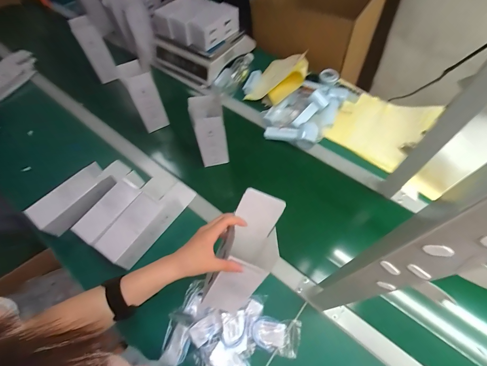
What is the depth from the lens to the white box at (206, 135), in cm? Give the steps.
Edges: (203, 95), (214, 165)
Actual size across the line of sight: about 19.1 cm
Apparent size = sqrt((214 - 203)^2 + (165 - 95)^2) = 71 px
Focal length: about 250 px
Depth = focal length * actual size / apparent size = 250 * 19.1 / 71 = 67.3 cm
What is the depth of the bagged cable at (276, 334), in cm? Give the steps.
Edges: (251, 336), (300, 336)
Actual size across the line of sight: about 9.9 cm
Apparent size = 300 - 251 = 49 px
Depth = focal length * actual size / apparent size = 250 * 9.9 / 49 = 50.5 cm
